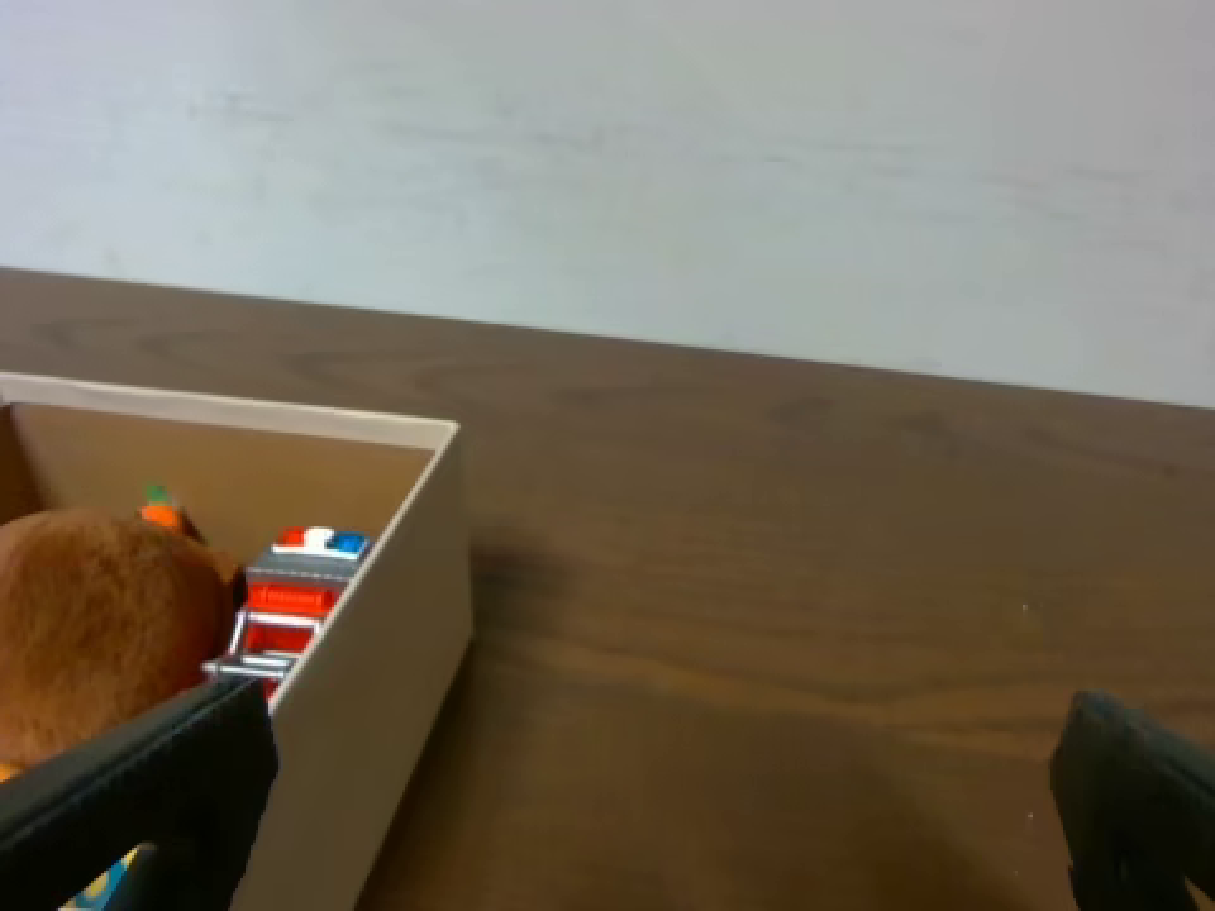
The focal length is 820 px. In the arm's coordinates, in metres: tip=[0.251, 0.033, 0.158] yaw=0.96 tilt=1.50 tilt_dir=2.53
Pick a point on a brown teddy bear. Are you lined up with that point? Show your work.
Brown teddy bear: pixel (69, 623)
Spot straight below the gripper: below the image
Gap right in the image ≈ -0.162 m
Gap up in the image ≈ 0.108 m
Image right, in the arm's axes = (cos(yaw), sin(yaw)) = (cos(0.96), sin(0.96)) = (0.574, 0.819)
Image up, in the arm's axes = (-sin(yaw), cos(yaw)) = (-0.819, 0.574)
Move = gap right × image right + gap up × image up = -0.162 × (0.574, 0.819) + 0.108 × (-0.819, 0.574) = (-0.181, -0.071) m
New position = tip + move = (0.251, 0.033) + (-0.181, -0.071) = (0.070, -0.038) m
Distance to move = √((-0.181)² + (-0.071)²) = 0.194 m
Lined up (within 0.02 m)? 0.194 ≥ 0.02, so no
